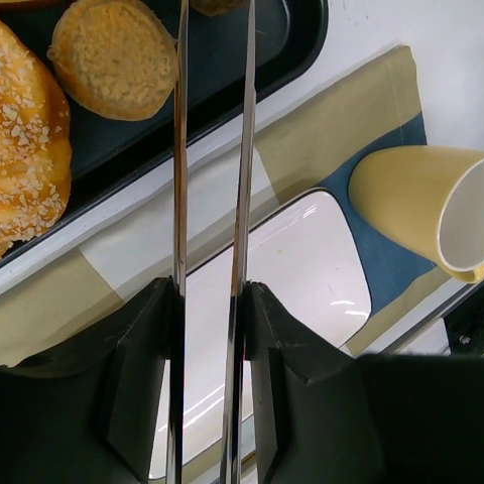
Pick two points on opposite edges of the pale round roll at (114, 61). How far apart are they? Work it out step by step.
Real size ≈ 6.5 cm
Opposite edges: (50, 61), (176, 61)
Apparent size = 176 − 50 = 126 px
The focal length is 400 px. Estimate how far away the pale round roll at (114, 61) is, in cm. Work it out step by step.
Distance = focal length × real size ÷ apparent size = 400 × 6.5 ÷ 126 = 20.6 cm
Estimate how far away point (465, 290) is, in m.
0.46
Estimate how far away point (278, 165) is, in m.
0.29
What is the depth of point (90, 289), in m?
0.27
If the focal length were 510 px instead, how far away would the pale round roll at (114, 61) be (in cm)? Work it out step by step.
Distance = focal length × real size ÷ apparent size = 510 × 6.5 ÷ 126 = 26.3 cm
